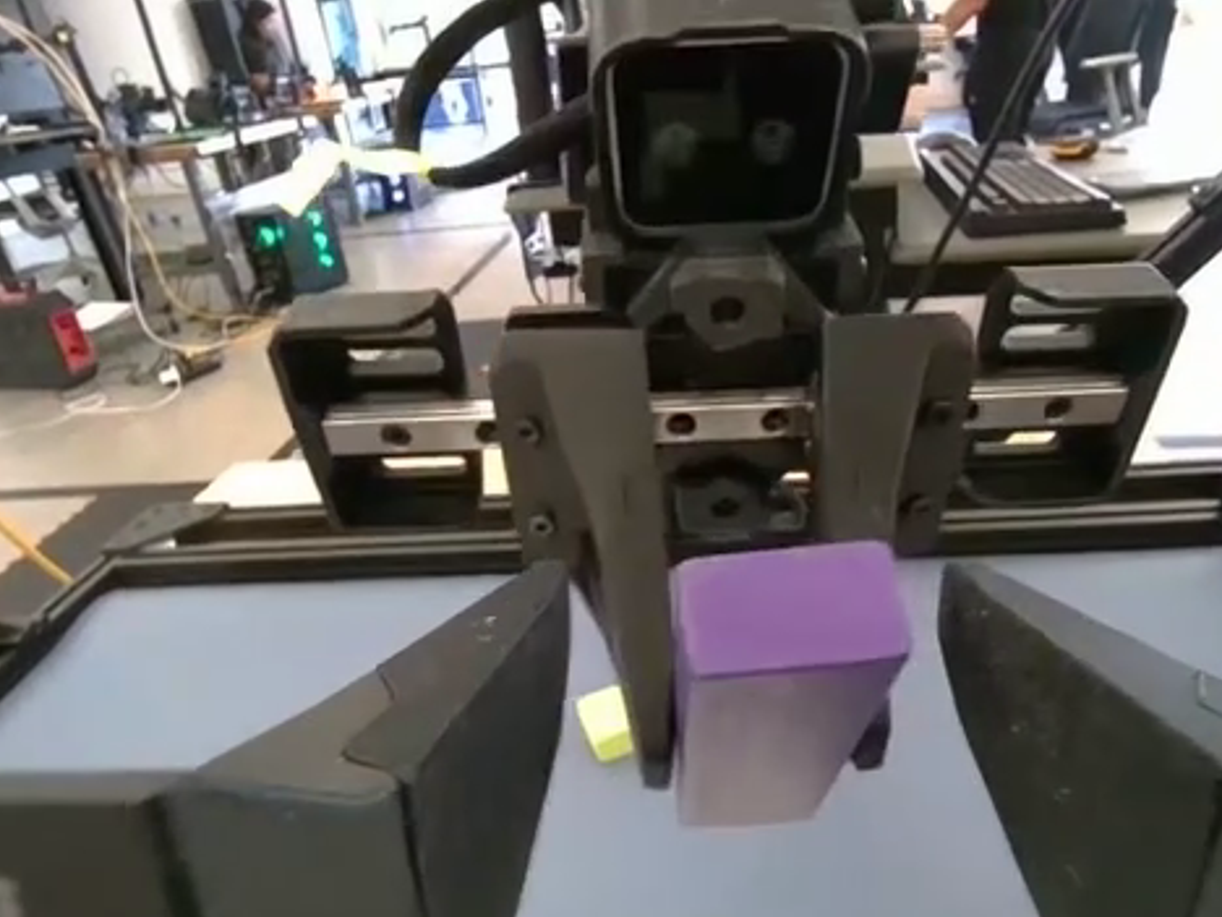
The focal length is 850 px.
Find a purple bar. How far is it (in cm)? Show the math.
Pixel: (792, 633)
Opposite edges: (678, 685), (892, 681)
Span in pixels = √((892 − 678)² + (685 − 681)²) = 214 px
True span ≈ 2.4 cm
Depth = focal length × true span ÷ span in pixels = 850 × 2.4 ÷ 214 = 9.5 cm
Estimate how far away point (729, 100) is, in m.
0.161
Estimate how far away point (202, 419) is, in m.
3.077
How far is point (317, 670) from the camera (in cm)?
46.7
